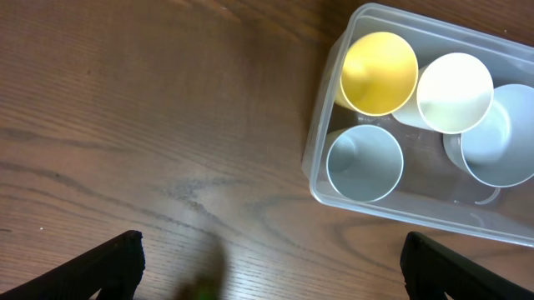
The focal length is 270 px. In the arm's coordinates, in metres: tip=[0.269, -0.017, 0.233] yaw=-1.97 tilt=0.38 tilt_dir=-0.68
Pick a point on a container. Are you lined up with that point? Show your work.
Container: pixel (440, 200)
Spot straight below the gripper: (246, 159)
Error right in the picture ≈ 0.261 m
Error up in the picture ≈ -0.057 m
Picture right, in the arm's axes = (cos(yaw), sin(yaw)) = (cos(-1.97), sin(-1.97)) = (-0.389, -0.921)
Picture up, in the arm's axes = (-sin(yaw), cos(yaw)) = (0.921, -0.389)
Move = error right * picture right + error up * picture up = 0.261 * (-0.389, -0.921) + (-0.057) * (0.921, -0.389) = (-0.154, -0.218) m
Goal = tip + move = (0.269, -0.017) + (-0.154, -0.218) = (0.115, -0.235) m
Length of the move = sqrt((-0.154)^2 + (-0.218)^2) = 0.267 m
Lined up (within 0.02 m)? 0.267 >= 0.02, so no
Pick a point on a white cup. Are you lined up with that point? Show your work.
White cup: pixel (445, 108)
Spot straight below the gripper: (246, 159)
Error right in the picture ≈ 0.201 m
Error up in the picture ≈ 0.061 m
Picture right, in the arm's axes = (cos(yaw), sin(yaw)) = (cos(-1.97), sin(-1.97)) = (-0.389, -0.921)
Picture up, in the arm's axes = (-sin(yaw), cos(yaw)) = (0.921, -0.389)
Move = error right * picture right + error up * picture up = 0.201 * (-0.389, -0.921) + 0.061 * (0.921, -0.389) = (-0.022, -0.209) m
Goal = tip + move = (0.269, -0.017) + (-0.022, -0.209) = (0.247, -0.226) m
Length of the move = sqrt((-0.022)^2 + (-0.209)^2) = 0.210 m
Lined up (within 0.02 m)? 0.210 >= 0.02, so no
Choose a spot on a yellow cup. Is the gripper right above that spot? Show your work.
Yellow cup: pixel (380, 69)
Spot straight below the gripper: (246, 159)
Error right in the picture ≈ 0.145 m
Error up in the picture ≈ 0.104 m
Picture right, in the arm's axes = (cos(yaw), sin(yaw)) = (cos(-1.97), sin(-1.97)) = (-0.389, -0.921)
Picture up, in the arm's axes = (-sin(yaw), cos(yaw)) = (0.921, -0.389)
Move = error right * picture right + error up * picture up = 0.145 * (-0.389, -0.921) + 0.104 * (0.921, -0.389) = (0.039, -0.174) m
Goal = tip + move = (0.269, -0.017) + (0.039, -0.174) = (0.308, -0.191) m
Length of the move = sqrt(0.039^2 + (-0.174)^2) = 0.178 m
Lined up (within 0.02 m)? 0.178 >= 0.02, so no
